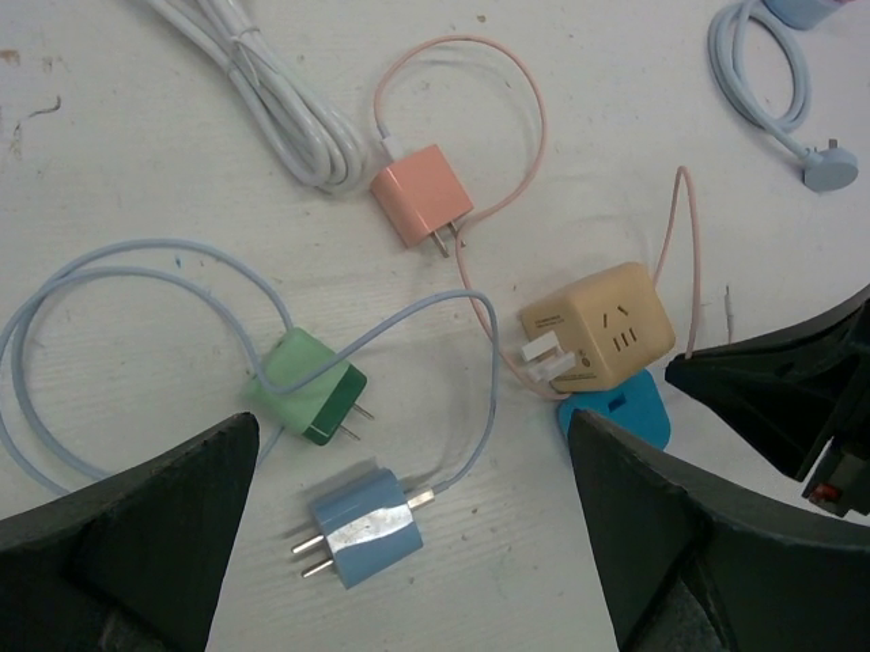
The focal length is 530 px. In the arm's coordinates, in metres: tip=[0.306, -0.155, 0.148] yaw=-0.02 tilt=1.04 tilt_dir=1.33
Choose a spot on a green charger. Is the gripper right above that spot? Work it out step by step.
Green charger: pixel (316, 410)
Going straight down, the gripper lands at: (341, 417)
Gap right in the picture ≈ -0.012 m
Gap up in the picture ≈ 0.004 m
Picture right, in the arm's axes = (cos(yaw), sin(yaw)) = (cos(-0.02), sin(-0.02)) = (1.000, -0.020)
Picture up, in the arm's axes = (-sin(yaw), cos(yaw)) = (0.020, 1.000)
Move = gap right · picture right + gap up · picture up = -0.012 · (1.000, -0.020) + 0.004 · (0.020, 1.000) = (-0.012, 0.004) m
Target = tip + move = (0.306, -0.155) + (-0.012, 0.004) = (0.294, -0.151) m
Distance to move = √((-0.012)² + 0.004²) = 0.013 m
Lined up (within 0.02 m)? 0.013 < 0.02, so yes
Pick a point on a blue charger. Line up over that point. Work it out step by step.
Blue charger: pixel (632, 404)
Going straight down, the gripper lands at: (341, 417)
Gap right in the picture ≈ 0.174 m
Gap up in the picture ≈ 0.008 m
Picture right, in the arm's axes = (cos(yaw), sin(yaw)) = (cos(-0.02), sin(-0.02)) = (1.000, -0.020)
Picture up, in the arm's axes = (-sin(yaw), cos(yaw)) = (0.020, 1.000)
Move = gap right · picture right + gap up · picture up = 0.174 · (1.000, -0.020) + 0.008 · (0.020, 1.000) = (0.174, 0.005) m
Target = tip + move = (0.306, -0.155) + (0.174, 0.005) = (0.480, -0.150) m
Distance to move = √(0.174² + 0.005²) = 0.174 m
Lined up before the move (within 0.02 m)? 0.174 ≥ 0.02, so no
